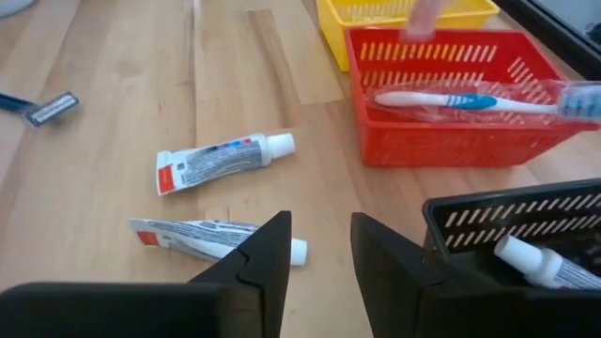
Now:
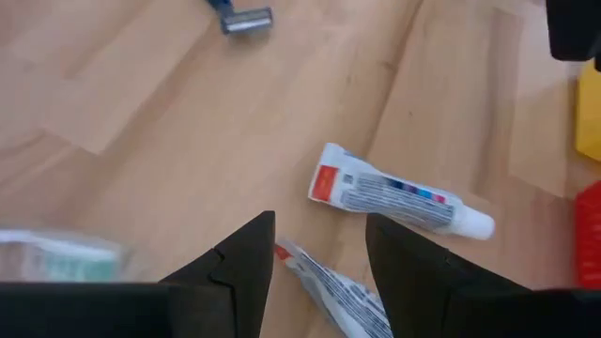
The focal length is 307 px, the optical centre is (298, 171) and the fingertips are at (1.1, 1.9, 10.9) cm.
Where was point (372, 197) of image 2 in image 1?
[201, 166]
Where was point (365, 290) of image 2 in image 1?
[214, 221]
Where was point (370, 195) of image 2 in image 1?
[199, 166]
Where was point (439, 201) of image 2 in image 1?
[246, 142]
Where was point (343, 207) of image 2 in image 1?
[186, 185]
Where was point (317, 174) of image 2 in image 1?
[158, 176]
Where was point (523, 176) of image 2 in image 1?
[312, 101]
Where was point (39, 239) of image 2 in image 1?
out of view
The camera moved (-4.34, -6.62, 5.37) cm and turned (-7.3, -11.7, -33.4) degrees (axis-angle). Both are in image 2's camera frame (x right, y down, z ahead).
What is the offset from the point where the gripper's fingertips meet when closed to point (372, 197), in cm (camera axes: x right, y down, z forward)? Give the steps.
In image 1: (201, 166)
Lens distortion: small
Corrected for the turn = (201, 166) rotated by (7.3, 11.7, 33.4) degrees = (291, 95)
Parallax in y = 95 - 197 = -102 px
Pixels from centre = 95 - 171 = -76 px
Depth = (focal length · move down - pixels from centre · move ahead) / parallax = (307 · (-6.62) - (-76) · 5.37) / (-102) = (-2032.34 - (-408.12)) / (-102) = -1624.22 / (-102) = 15.9 cm
Right of the camera = (x - centre x) · depth / focal length = (372 - 298) · 15.9 / 307 = 3.8 cm
Down from the camera = (y - centre y) · depth / focal length = (197 - 171) · 15.9 / 307 = 1.3 cm
Offset = (right, down, depth) - fingertips = (3.8, 1.3, 15.9) - (1.1, 1.9, 10.9) = (2.7, -0.6, 5.0) cm
Would closing now pinch that exact spot? no
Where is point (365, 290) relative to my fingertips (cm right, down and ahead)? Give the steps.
In image 1: (214, 221)
Lens distortion: small
Corrected for the turn = (214, 221) rotated by (7.3, 11.7, 33.4) degrees = (274, 148)
Parallax in y = 148 - 290 = -142 px
Pixels from centre = 148 - 171 = -23 px
Depth = (focal length · move down - pixels from centre · move ahead) / parallax = (307 · (-6.62) - (-23) · 5.37) / (-142) = (-2032.34 - (-123.51)) / (-142) = -1908.83 / (-142) = 13.4 cm
Right of the camera = (x - centre x) · depth / focal length = (365 - 298) · 13.4 / 307 = 2.9 cm
Down from the camera = (y - centre y) · depth / focal length = (290 - 171) · 13.4 / 307 = 5.2 cm
Offset = (right, down, depth) - fingertips = (2.9, 5.2, 13.4) - (1.1, 1.9, 10.9) = (1.8, 3.3, 2.5) cm
Would closing now pinch that exact spot? no
